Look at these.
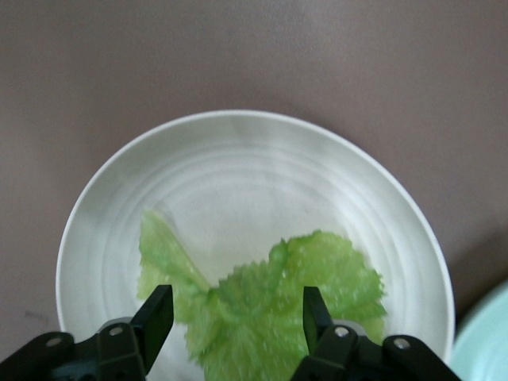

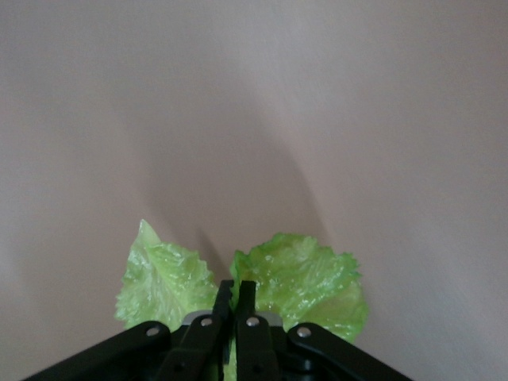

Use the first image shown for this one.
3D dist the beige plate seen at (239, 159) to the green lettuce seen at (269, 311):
3 inches
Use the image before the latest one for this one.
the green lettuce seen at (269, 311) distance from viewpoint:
7 inches
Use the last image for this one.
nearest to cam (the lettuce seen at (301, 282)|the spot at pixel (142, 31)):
the lettuce seen at (301, 282)
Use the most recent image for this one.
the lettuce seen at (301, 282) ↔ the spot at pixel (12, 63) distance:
14 inches
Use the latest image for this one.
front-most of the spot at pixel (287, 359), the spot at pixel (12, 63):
the spot at pixel (287, 359)
